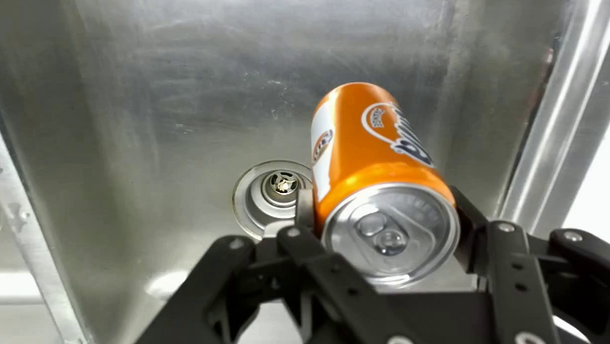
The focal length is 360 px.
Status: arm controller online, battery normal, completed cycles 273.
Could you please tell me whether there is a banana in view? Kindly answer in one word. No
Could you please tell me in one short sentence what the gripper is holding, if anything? The gripper is holding an orange drink can.
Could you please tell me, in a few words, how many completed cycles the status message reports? 273 cycles
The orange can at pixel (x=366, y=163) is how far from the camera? 5.4 inches.
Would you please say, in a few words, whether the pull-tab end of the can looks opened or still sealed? Still sealed
